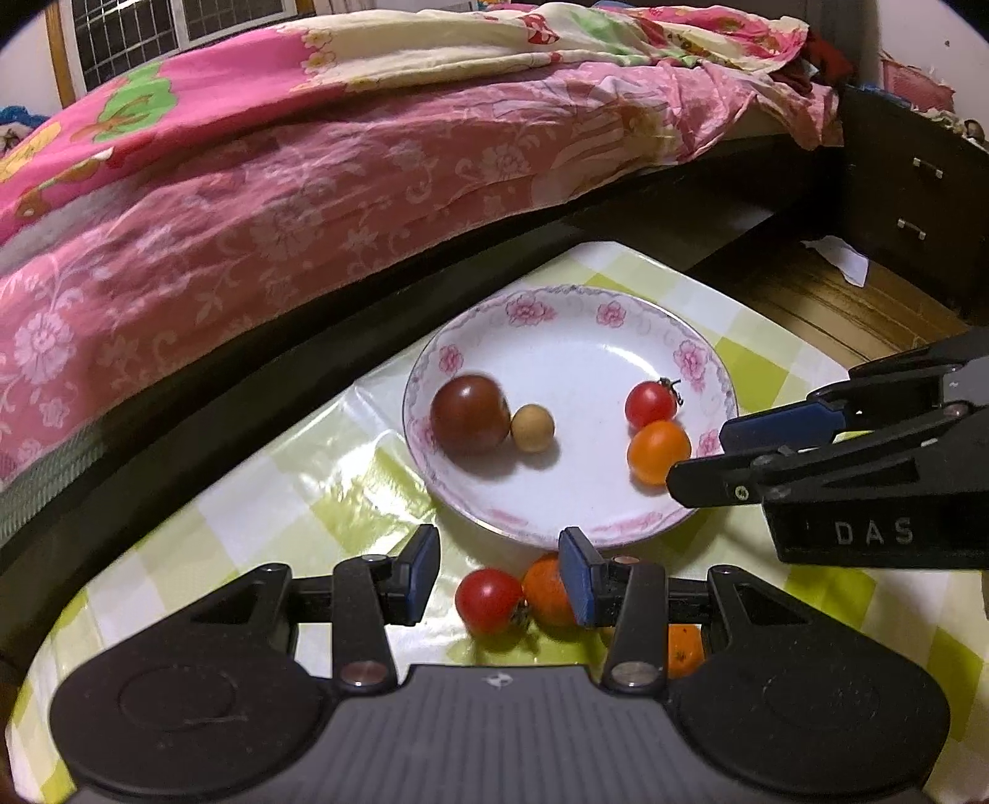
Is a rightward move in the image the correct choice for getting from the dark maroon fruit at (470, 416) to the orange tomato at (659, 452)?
yes
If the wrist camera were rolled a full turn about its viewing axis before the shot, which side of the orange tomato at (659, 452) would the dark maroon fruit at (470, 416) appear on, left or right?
left
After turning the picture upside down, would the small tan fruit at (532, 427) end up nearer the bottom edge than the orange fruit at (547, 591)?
yes
